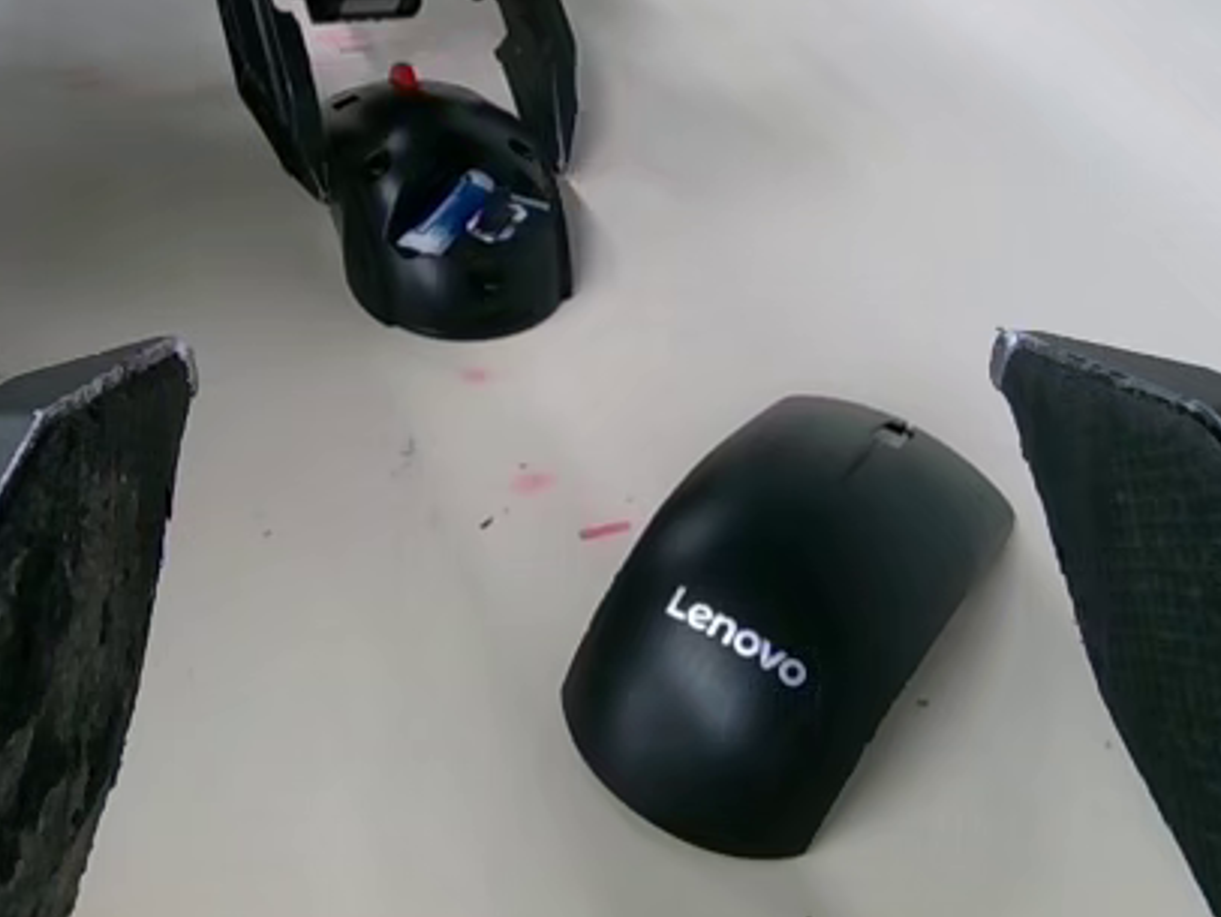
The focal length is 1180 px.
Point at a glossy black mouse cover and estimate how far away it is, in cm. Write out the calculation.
Pixel: (780, 599)
Opposite edges: (645, 535), (896, 696)
Span in the image = sqrt((896 - 645)^2 + (696 - 535)^2) = 298 px
Actual span ≈ 5.1 cm
Distance = focal length * actual span / span in the image = 1180 * 5.1 / 298 = 20.2 cm
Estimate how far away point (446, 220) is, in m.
0.298
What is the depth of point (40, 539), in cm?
7.0
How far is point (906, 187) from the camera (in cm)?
36.2
